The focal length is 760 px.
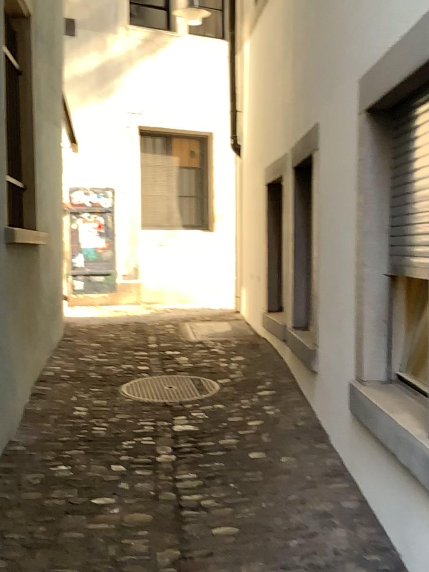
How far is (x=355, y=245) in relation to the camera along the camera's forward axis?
3.41 m

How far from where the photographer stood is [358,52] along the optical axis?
3256 millimetres

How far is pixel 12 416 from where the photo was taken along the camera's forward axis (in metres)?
4.35

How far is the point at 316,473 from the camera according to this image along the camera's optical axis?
355 centimetres

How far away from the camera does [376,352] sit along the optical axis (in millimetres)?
3299

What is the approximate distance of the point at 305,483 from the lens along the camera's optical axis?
3.42 metres

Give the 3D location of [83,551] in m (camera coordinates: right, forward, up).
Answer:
(-0.48, 2.79, -0.98)

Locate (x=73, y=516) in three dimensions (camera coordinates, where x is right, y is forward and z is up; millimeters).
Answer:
(-579, 3094, -944)

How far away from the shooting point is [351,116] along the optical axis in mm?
3360

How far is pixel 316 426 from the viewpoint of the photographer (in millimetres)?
4283

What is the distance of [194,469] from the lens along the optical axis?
364 cm
